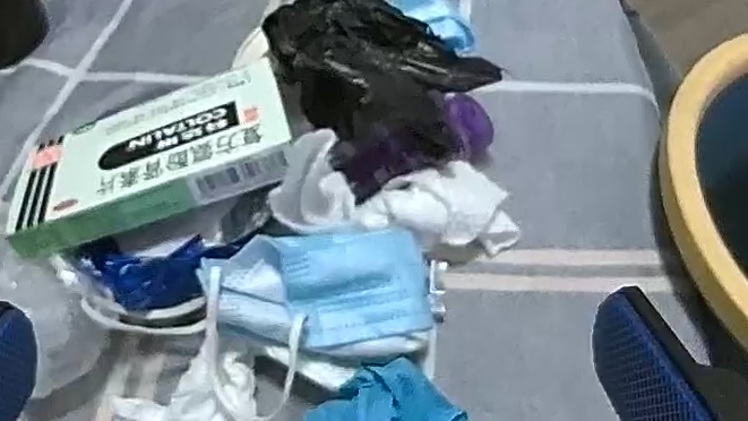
Operator: Would tapping the green COLTALIN box at pixel [213, 140] from the right move it closer to the middle of the image?
Robot: No.
Operator: Say the green COLTALIN box at pixel [213, 140] is blown rightward. Does it drift toward the middle or the edge of the image?
Robot: The middle.
